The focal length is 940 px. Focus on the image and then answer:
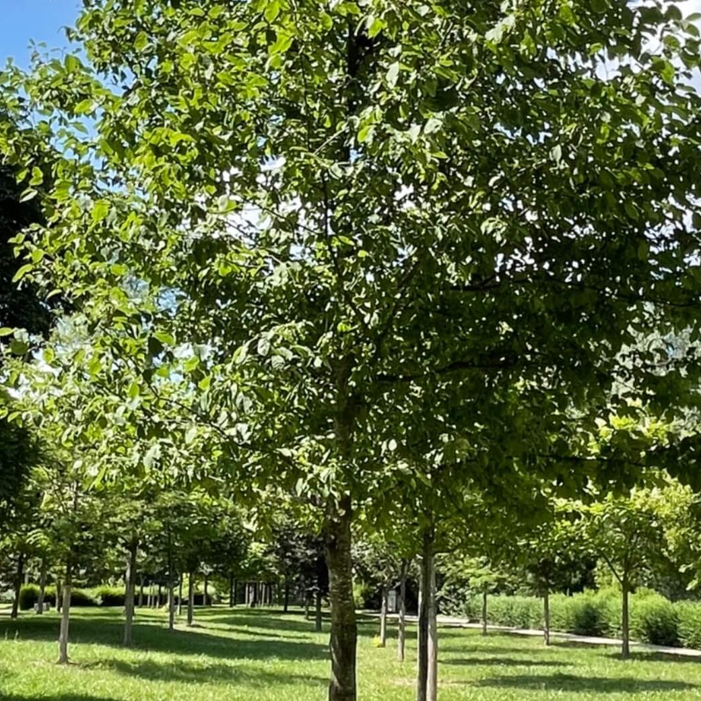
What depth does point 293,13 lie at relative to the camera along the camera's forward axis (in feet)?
13.6

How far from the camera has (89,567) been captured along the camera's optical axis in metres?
28.5

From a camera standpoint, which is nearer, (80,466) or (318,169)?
(318,169)

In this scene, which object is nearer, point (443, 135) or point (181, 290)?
point (443, 135)

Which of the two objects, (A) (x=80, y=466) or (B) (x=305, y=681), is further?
(B) (x=305, y=681)

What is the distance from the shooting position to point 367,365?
4280mm

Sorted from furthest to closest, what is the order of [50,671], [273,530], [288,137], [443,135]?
[50,671] → [273,530] → [288,137] → [443,135]

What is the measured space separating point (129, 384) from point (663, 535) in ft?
86.3

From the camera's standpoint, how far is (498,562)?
14.6 m

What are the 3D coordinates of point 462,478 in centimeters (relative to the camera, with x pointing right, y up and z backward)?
(53, -60, -445)

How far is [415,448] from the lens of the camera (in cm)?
436

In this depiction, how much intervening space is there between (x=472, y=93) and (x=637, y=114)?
69 cm

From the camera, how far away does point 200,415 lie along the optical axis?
4487 millimetres

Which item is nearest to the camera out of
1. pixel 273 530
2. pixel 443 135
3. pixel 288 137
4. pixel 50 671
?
pixel 443 135

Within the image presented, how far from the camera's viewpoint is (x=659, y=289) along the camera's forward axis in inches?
159

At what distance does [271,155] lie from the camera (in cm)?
449

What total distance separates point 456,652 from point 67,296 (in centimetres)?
2869

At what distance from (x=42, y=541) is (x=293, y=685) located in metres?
6.55

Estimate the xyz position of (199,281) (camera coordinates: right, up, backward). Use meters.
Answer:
(-0.70, 0.32, -4.36)

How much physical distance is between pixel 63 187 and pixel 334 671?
2824mm

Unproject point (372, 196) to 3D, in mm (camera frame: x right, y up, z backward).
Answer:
(93, 662, -3994)

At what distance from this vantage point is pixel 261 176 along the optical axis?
15.0 ft

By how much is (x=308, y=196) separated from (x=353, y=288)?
0.51 metres
